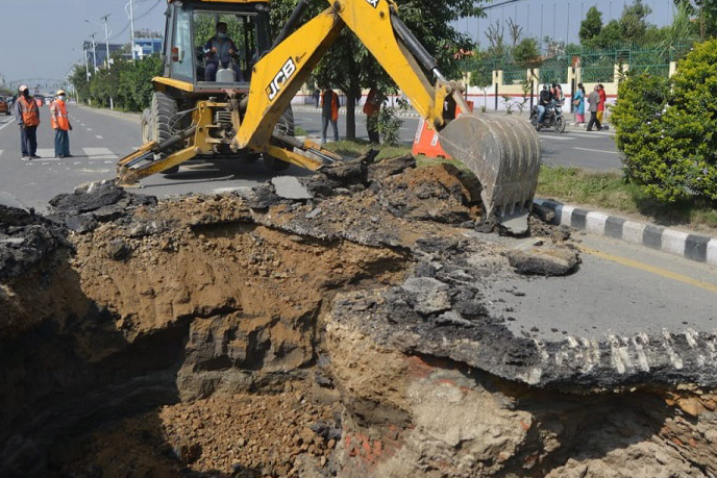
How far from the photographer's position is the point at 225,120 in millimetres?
9344

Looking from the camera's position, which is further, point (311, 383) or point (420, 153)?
point (420, 153)

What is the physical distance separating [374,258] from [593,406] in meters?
2.58

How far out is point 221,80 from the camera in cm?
952

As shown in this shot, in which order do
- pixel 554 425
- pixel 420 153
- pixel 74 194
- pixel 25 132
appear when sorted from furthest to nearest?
pixel 25 132 → pixel 420 153 → pixel 74 194 → pixel 554 425

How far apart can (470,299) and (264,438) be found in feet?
7.86

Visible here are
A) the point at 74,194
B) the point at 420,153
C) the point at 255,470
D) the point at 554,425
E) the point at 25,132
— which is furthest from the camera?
the point at 25,132

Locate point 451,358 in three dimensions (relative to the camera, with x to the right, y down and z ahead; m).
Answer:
(0.53, 0.68, 3.89)

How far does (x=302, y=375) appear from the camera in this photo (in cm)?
637

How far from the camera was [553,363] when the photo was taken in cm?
369

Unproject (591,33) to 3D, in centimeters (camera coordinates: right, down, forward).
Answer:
(1425, -1255, 4115)

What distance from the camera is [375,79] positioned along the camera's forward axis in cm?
1286

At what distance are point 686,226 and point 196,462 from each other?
532 cm

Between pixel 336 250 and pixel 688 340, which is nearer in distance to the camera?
pixel 688 340

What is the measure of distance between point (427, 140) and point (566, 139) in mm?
9224

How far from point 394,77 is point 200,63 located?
4.21 metres

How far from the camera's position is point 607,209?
26.5 ft

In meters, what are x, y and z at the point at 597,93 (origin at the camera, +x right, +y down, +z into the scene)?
(7.79, -4.75, 21.89)

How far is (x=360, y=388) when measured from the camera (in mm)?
4302

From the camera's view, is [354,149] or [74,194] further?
[354,149]

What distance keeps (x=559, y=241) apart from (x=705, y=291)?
1591mm

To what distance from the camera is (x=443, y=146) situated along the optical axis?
635cm

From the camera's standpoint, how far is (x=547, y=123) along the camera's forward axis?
21511 millimetres
